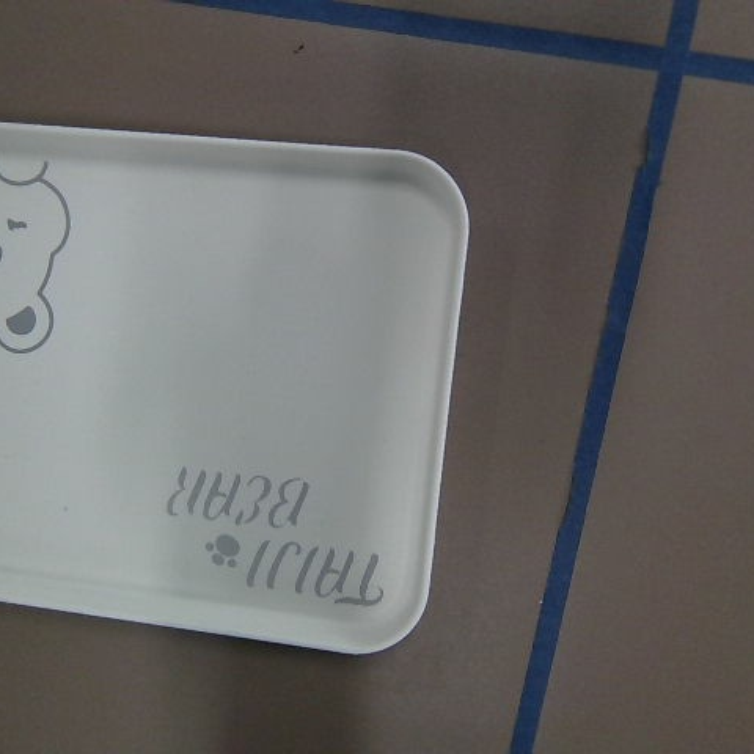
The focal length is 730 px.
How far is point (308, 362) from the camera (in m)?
0.330
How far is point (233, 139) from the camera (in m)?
0.324
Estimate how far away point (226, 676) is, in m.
0.346
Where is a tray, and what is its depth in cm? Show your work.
Position in the image: (134, 369)
Endpoints: (112, 617), (146, 134)
Apparent size = √((146 − 112)² + (617 − 134)²) = 484 px
Physical size ≈ 22.4 cm
Distance = focal length × physical size / apparent size = 730 × 22.4 / 484 = 33.8 cm
